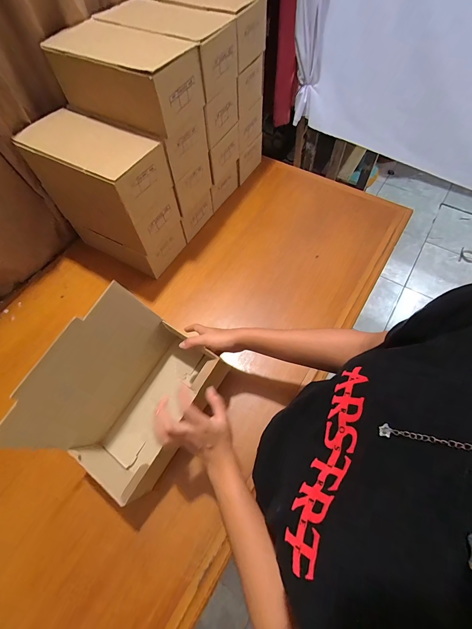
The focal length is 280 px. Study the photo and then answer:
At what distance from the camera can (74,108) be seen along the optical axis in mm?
604

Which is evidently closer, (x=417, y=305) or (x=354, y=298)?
(x=354, y=298)

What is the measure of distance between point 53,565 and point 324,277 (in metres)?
0.798

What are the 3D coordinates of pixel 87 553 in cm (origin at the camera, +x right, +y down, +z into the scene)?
(-25.6, 41.3, 48.6)

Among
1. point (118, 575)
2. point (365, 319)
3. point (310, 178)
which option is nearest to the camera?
point (118, 575)

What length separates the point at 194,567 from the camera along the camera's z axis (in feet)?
1.541

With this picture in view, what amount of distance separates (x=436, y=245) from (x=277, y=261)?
4.481 feet

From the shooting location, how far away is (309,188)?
863mm

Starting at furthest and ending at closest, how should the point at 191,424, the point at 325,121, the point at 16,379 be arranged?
1. the point at 325,121
2. the point at 16,379
3. the point at 191,424

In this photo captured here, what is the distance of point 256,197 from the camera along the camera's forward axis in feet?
2.842

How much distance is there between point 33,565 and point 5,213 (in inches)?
25.94

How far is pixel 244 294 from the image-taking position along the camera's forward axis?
73.2cm

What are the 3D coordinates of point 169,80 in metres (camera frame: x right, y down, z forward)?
(-0.111, -0.390, 0.470)

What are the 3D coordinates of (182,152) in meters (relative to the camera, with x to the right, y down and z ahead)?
(-0.114, -0.344, 0.598)

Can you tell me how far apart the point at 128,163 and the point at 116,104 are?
0.138 meters

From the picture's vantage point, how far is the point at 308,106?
1.013m

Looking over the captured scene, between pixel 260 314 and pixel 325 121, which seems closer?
pixel 260 314

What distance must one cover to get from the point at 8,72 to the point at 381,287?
1.630 meters

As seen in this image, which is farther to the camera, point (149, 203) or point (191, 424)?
point (149, 203)

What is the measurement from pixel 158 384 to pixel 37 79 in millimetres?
660

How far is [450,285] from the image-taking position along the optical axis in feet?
4.856

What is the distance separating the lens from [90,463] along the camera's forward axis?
46.6 cm

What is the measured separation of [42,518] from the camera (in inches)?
20.07
